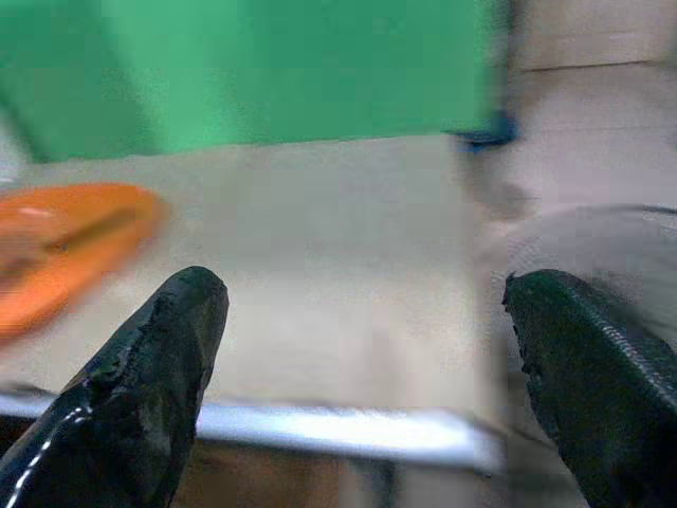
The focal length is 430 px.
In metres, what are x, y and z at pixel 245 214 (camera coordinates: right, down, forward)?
(-0.089, -0.034, 0.414)

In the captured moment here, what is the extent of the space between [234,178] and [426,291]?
274mm

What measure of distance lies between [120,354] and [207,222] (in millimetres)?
363

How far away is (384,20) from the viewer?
416 mm

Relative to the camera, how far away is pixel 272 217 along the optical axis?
0.40 m

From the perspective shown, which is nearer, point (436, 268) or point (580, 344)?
point (580, 344)

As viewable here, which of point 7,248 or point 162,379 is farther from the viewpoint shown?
point 7,248

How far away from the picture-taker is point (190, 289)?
8.4 cm

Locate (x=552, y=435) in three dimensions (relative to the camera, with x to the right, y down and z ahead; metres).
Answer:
(0.041, 0.036, 0.083)

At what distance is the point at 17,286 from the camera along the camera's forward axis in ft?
1.16

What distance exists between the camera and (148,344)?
0.07 meters

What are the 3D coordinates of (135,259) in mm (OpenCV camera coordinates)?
(-178, 9, 375)

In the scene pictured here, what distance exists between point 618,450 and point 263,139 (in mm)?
499

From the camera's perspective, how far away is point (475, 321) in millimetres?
272

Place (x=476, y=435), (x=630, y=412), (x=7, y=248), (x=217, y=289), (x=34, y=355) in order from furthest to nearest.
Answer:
(x=7, y=248), (x=34, y=355), (x=476, y=435), (x=217, y=289), (x=630, y=412)

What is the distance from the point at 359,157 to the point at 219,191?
0.510ft

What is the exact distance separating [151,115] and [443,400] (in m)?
0.48

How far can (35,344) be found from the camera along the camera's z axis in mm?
306

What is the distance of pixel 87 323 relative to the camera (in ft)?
1.03

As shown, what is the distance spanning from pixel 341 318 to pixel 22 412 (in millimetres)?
204

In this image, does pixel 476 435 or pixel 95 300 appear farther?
pixel 95 300

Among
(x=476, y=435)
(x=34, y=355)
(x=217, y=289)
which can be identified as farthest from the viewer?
(x=34, y=355)

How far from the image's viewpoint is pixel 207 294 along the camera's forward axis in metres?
0.09
